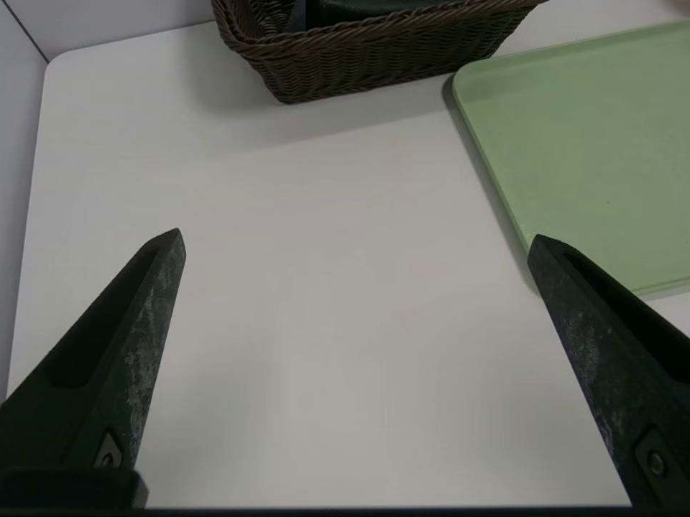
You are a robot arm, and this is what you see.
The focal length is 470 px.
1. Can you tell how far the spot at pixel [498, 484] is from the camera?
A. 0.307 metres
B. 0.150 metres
A.
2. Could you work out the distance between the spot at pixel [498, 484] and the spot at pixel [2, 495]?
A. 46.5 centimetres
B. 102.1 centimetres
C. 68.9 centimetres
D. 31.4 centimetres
D.
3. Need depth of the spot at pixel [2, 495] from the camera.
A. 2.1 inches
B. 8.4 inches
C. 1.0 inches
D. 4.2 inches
A.
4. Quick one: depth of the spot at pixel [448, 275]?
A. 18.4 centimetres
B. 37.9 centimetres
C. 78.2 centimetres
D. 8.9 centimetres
B.
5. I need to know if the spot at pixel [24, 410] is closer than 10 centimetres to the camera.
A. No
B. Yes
B.
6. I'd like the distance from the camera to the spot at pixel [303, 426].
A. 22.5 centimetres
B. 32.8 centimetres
B.
